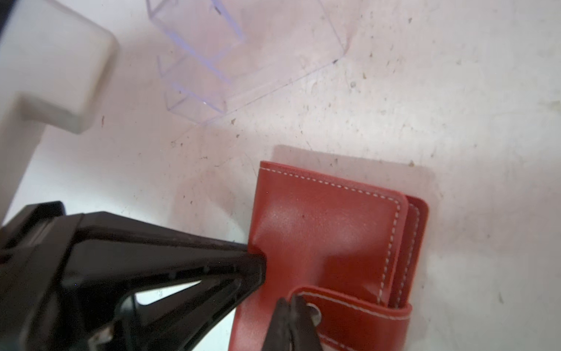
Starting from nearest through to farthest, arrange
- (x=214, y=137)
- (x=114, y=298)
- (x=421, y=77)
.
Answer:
(x=114, y=298) → (x=421, y=77) → (x=214, y=137)

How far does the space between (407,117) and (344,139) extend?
0.096 feet

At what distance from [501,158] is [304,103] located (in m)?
0.088

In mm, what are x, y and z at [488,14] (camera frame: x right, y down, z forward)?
(83, -60, 95)

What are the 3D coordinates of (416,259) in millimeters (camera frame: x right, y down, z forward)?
(56, 33, 101)

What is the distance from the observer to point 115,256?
0.091 meters

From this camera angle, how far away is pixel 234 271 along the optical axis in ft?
0.388

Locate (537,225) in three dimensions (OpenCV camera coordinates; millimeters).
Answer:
(94, 17, 88)

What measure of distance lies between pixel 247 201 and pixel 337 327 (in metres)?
0.078

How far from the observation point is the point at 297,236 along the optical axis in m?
0.116

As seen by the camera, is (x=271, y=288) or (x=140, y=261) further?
(x=271, y=288)

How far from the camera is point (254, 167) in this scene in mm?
146

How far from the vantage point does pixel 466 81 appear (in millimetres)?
98

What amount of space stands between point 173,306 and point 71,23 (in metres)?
0.115

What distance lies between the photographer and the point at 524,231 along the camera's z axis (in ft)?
0.295

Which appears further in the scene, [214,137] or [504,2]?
[214,137]

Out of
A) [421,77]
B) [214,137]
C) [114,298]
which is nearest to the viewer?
[114,298]

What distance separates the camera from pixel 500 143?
0.093 m

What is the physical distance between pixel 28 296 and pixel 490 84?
0.539 ft

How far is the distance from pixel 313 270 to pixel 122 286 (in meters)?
0.073

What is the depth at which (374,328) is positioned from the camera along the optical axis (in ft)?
0.308

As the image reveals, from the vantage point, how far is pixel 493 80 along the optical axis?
0.308 ft

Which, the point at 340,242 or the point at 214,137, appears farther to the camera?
the point at 214,137
